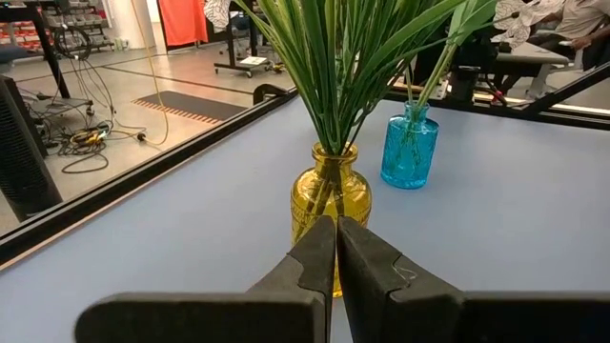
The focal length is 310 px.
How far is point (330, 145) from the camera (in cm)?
19.9
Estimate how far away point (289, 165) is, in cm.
45.8
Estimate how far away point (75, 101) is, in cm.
293.8
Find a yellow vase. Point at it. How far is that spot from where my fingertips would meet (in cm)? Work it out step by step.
Where the fingertips would meet: pixel (336, 228), depth ≈ 11.0 cm
Yellow vase: pixel (331, 190), depth ≈ 21.3 cm
Ahead = object depth - fingertip depth = 21.3 - 11.0 = 10.3 cm
Right of the fingertips ≈ 0.6 cm
Down from the fingertips ≈ -0.8 cm
Total distance = √(ahead² + right² + down²) = √(10.3² + 0.6² + (-0.8)²) = 10.3 cm
